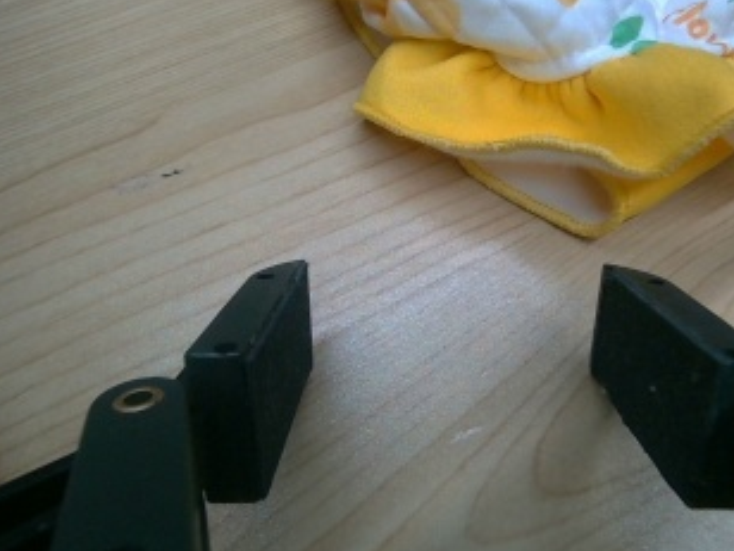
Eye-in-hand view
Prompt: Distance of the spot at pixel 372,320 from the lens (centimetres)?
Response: 11.2 cm

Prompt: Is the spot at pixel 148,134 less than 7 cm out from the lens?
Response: no

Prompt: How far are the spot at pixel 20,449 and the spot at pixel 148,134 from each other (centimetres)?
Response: 8.2 cm

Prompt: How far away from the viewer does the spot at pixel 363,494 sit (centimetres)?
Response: 9.5 cm

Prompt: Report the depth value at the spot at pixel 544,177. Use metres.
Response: 0.119 m

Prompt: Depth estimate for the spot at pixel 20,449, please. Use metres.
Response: 0.103 m

